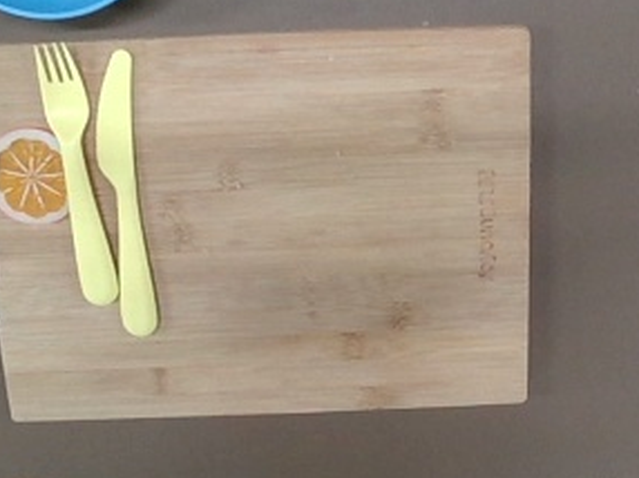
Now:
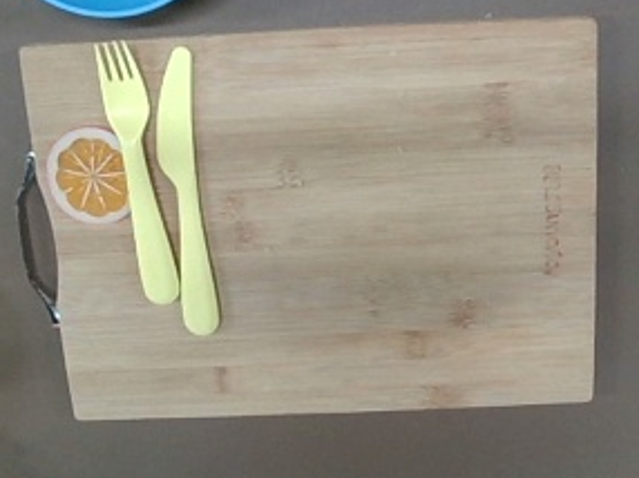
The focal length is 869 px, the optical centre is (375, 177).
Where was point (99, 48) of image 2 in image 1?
[39, 49]
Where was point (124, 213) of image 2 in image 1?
[62, 214]
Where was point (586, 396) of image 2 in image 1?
[520, 397]
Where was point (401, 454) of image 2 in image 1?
[338, 455]
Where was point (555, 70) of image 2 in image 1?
[489, 77]
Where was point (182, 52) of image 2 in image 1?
[122, 54]
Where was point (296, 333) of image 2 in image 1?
[234, 335]
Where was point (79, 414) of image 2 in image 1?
[16, 415]
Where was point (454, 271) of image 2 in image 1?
[391, 273]
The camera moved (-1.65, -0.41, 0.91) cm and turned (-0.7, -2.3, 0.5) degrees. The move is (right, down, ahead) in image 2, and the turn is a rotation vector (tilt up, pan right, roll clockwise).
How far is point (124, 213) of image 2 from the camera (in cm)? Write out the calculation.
In image 1: (62, 214)
Lens distortion: small
Corrected for the turn = (62, 214) rotated by (0.7, 2.3, -0.5) degrees = (101, 205)
Disparity in x = 101 - 124 = -23 px
Pixels from centre = 101 - 375 = -274 px
Depth = (focal length * move right - pixels from centre * move ahead) / disparity = (869 * (-1.65) - (-274) * 0.91) / (-23) = (-1433.85 - (-249.34)) / (-23) = -1184.51 / (-23) = 51.5 cm
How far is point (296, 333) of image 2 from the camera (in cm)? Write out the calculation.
In image 1: (234, 335)
Lens distortion: small
Corrected for the turn = (234, 335) rotated by (0.7, 2.3, -0.5) degrees = (271, 324)
Disparity in x = 271 - 296 = -25 px
Pixels from centre = 271 - 375 = -104 px
Depth = (focal length * move right - pixels from centre * move ahead) / disparity = (869 * (-1.65) - (-104) * 0.91) / (-25) = (-1433.85 - (-94.64)) / (-25) = -1339.21 / (-25) = 53.6 cm
